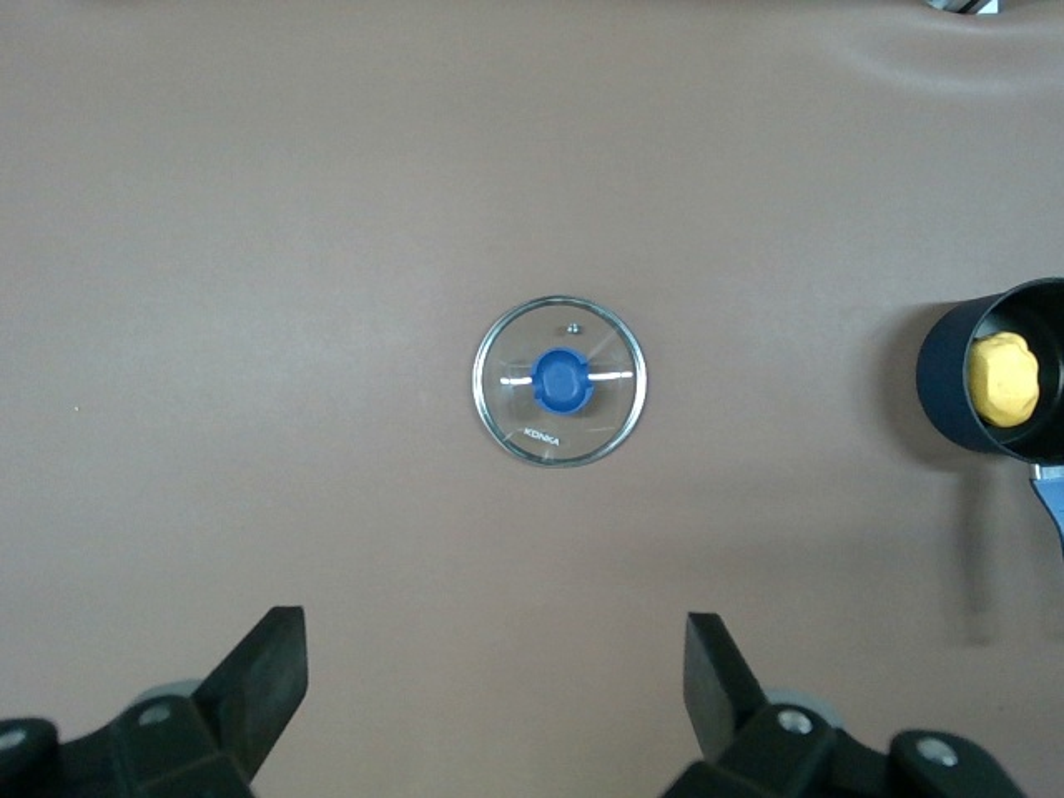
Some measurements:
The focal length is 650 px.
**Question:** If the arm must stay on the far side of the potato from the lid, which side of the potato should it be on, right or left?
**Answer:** Right.

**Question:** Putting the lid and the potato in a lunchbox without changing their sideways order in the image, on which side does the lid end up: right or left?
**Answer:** Left.

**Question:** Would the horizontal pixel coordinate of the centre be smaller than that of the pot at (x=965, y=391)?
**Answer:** Yes.

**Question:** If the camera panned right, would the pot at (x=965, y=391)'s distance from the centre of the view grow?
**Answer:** No.

